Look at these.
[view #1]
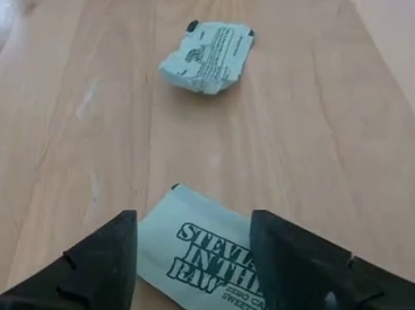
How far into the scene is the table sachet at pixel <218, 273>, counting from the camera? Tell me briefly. About 0.109 metres from the camera.
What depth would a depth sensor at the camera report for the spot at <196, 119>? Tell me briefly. 0.153 metres.
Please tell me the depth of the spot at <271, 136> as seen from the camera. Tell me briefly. Its depth is about 0.143 metres.
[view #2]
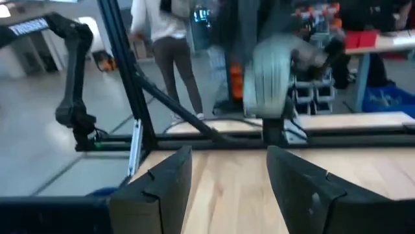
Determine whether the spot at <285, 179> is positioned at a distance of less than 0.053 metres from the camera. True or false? false
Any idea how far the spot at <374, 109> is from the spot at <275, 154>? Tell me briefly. Close to 2.557 metres.
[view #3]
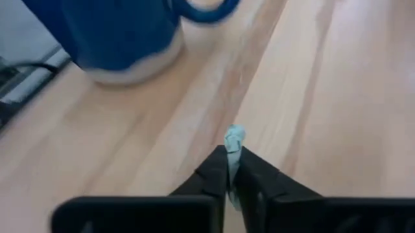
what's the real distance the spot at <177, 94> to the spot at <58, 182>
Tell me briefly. Roughly 0.104 metres in a straight line.
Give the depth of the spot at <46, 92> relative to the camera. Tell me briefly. The camera is 0.193 metres from the spot at <46, 92>.
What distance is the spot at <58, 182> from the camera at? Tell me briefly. 0.141 metres or so.
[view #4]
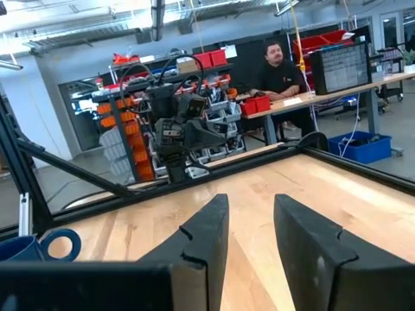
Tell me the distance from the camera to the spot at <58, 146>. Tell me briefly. Looks like 5.391 metres.
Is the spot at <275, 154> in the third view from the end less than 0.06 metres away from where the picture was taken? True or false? false
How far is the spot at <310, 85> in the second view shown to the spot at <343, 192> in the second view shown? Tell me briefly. Just about 2.226 metres.
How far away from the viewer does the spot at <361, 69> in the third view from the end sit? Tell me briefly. Maybe 2.045 metres.
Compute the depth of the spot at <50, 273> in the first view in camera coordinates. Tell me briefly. 0.063 metres, roughly.
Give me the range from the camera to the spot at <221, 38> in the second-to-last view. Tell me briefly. I'd estimate 0.199 metres.
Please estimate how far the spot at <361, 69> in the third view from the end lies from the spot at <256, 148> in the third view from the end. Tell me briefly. It comes to 2.105 metres.
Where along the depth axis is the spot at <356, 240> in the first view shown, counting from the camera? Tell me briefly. Close to 0.114 metres.
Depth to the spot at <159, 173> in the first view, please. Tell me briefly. Around 0.137 metres.
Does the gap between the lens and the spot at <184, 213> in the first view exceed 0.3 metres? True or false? false
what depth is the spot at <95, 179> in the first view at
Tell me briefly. Approximately 0.139 metres.
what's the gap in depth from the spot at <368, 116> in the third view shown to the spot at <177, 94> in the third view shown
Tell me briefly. 0.034 metres, approximately.
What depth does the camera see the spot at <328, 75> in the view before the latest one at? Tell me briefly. I'd estimate 0.157 metres.
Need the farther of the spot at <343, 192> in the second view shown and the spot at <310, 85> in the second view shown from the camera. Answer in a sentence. The spot at <310, 85> in the second view shown is the farther one.
